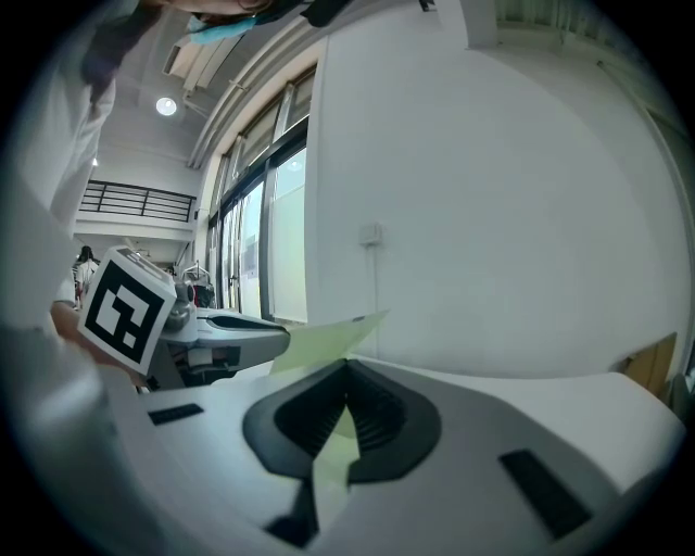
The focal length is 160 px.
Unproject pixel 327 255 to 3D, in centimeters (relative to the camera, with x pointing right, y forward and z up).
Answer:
(-10.6, 77.7, 10.4)

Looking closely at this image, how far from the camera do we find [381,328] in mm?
633

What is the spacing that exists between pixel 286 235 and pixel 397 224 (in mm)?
1193

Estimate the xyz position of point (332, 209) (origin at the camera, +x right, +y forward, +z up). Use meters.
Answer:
(-0.082, 0.767, 0.336)

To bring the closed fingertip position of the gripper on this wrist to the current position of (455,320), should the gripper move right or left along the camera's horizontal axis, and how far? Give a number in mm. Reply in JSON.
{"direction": "right", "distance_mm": 368}

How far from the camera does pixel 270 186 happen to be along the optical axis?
5.323 ft

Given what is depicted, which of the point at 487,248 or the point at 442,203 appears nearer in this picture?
the point at 487,248

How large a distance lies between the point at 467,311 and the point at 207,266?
4153 millimetres

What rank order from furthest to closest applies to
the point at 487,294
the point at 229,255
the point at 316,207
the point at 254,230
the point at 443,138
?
the point at 229,255
the point at 254,230
the point at 316,207
the point at 443,138
the point at 487,294

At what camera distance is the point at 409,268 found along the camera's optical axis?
0.581m

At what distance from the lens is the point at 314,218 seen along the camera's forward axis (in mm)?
811

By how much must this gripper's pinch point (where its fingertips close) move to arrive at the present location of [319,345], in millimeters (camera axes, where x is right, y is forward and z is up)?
(-31, 90, -34)

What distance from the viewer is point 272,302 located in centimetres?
156.9

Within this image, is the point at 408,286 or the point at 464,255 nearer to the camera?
the point at 464,255

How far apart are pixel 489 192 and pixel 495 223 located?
0.368ft

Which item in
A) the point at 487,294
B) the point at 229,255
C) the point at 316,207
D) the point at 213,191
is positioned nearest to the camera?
the point at 487,294

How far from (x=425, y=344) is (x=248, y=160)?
3638 mm

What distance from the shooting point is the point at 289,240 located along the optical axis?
1.443 meters

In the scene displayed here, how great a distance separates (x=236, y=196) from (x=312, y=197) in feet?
7.101

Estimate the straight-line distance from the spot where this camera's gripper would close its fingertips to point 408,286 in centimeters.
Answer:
52.6

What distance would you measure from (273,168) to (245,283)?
4.744ft

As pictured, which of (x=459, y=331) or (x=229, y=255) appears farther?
(x=229, y=255)

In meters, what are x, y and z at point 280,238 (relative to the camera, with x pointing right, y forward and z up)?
(-0.677, 1.518, 0.383)

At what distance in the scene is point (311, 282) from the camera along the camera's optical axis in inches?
31.97

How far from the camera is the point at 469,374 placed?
446mm

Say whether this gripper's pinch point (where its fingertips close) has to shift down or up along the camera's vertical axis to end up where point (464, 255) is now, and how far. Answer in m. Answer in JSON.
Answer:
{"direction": "up", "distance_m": 0.125}

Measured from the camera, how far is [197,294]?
1918 millimetres
